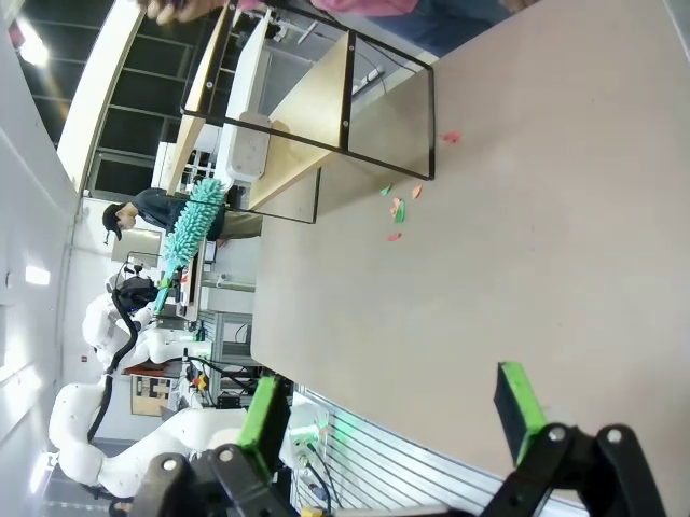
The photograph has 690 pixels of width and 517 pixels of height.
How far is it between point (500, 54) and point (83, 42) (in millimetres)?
5673

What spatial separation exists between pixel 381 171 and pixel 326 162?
17.3 cm

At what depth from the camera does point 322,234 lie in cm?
86.1

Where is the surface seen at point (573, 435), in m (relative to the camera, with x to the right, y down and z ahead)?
(0.063, 0.047, 0.087)

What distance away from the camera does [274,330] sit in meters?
1.046

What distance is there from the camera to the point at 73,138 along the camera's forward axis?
3810mm

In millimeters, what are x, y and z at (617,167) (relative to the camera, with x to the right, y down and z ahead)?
(269, -98, 311)

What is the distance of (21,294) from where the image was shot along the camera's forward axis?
2812mm

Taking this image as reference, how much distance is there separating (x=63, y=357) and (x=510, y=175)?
19.613ft

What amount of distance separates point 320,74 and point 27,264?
3902 millimetres

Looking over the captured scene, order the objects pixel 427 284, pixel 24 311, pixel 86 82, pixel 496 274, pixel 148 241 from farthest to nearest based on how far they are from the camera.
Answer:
pixel 148 241 → pixel 86 82 → pixel 24 311 → pixel 427 284 → pixel 496 274

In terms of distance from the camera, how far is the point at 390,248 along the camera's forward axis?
0.631 m

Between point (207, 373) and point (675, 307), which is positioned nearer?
point (675, 307)

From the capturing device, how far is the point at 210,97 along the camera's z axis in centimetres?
39.8

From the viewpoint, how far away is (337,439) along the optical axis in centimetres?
95.2

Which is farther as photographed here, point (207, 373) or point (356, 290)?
point (207, 373)

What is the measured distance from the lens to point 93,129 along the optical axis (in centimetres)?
392.2

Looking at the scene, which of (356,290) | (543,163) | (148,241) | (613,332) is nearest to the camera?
(613,332)

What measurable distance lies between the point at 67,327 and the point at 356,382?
5476 millimetres

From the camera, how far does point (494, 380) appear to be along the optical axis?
41.8 cm

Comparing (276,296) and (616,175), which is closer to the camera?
(616,175)

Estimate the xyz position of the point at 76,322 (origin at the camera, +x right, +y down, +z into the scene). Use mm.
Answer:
(-3790, 799, 4481)

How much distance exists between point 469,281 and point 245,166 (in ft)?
1.606
